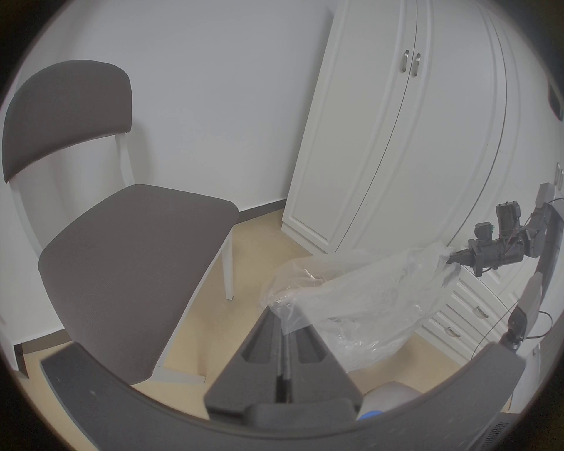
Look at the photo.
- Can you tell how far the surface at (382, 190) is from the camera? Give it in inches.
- Depth: 21.0in.
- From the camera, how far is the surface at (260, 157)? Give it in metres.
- 0.836m, roughly.
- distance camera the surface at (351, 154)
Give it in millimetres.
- It's about 573mm away.
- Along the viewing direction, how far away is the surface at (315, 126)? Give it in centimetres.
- It's about 63.6cm away.
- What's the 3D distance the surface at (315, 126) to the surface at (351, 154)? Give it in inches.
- About 9.1in, straight-line.
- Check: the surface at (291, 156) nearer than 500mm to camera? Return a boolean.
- False
